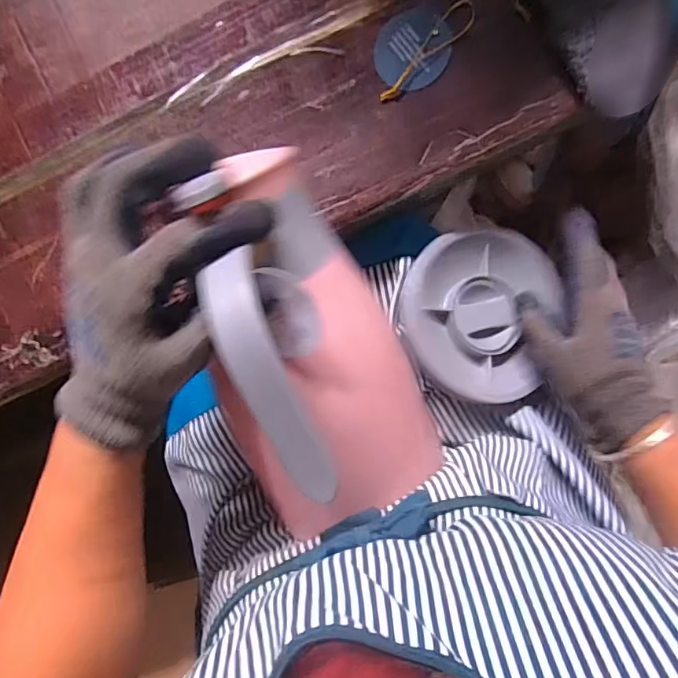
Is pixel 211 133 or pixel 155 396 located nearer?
pixel 155 396

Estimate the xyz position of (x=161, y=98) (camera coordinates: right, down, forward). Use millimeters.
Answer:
(-125, -165, 390)

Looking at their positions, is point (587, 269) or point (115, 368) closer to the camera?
point (115, 368)

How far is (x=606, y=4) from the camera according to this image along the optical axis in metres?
0.363

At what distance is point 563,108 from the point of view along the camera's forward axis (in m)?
0.380

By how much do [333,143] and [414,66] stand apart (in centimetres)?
7.4

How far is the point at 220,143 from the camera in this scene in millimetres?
387

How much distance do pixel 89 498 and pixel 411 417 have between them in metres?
0.217

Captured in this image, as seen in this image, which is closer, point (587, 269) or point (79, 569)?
point (79, 569)

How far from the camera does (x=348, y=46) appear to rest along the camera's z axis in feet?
1.262

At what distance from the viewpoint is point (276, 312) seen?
27.7 cm

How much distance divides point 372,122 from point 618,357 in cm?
24.0

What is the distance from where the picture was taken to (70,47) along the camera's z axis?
0.393 meters

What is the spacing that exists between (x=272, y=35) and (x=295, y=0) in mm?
27

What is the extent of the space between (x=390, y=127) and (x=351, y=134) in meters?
0.028

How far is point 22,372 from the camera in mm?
395

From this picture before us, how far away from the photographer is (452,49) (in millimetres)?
384

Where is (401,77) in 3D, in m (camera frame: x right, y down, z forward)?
(0.043, -0.176, 0.382)

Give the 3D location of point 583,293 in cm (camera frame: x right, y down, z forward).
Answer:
(18.2, -3.1, 39.9)

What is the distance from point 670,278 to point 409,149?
0.354 metres

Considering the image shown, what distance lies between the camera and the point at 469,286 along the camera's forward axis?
413 millimetres
